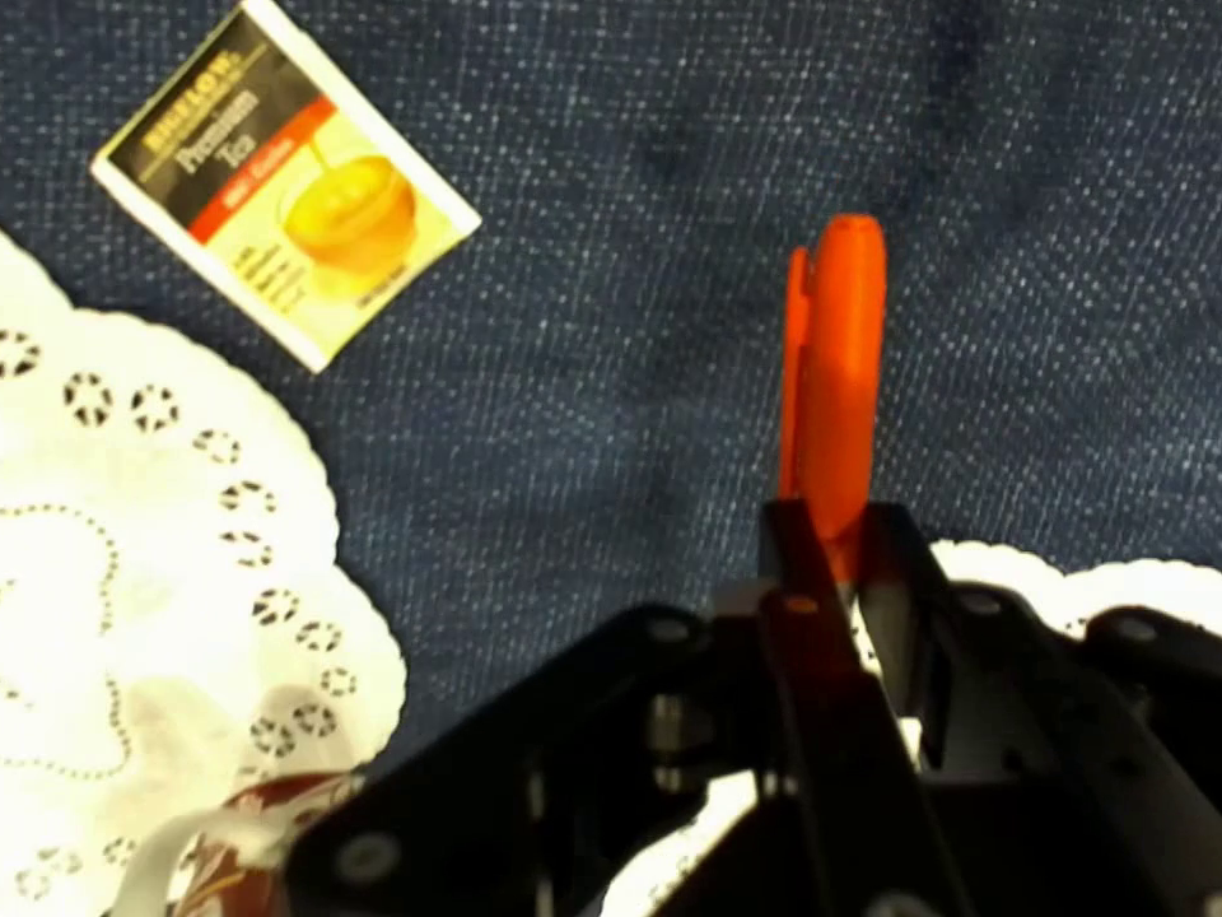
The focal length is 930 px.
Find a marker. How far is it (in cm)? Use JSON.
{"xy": [847, 363], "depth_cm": 15.9}
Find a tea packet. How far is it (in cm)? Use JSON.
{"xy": [287, 191], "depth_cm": 20.6}
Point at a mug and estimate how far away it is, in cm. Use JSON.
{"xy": [261, 847], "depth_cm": 25.6}
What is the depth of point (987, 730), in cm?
10.7
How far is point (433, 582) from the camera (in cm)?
25.3
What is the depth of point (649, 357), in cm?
22.9
